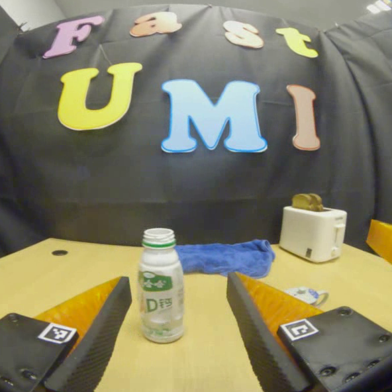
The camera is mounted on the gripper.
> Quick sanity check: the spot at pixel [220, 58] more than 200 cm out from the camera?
no
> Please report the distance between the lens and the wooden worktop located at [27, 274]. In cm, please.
42 cm
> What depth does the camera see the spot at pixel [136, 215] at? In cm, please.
78 cm
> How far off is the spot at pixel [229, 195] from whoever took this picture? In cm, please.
80 cm
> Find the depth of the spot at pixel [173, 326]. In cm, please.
27 cm
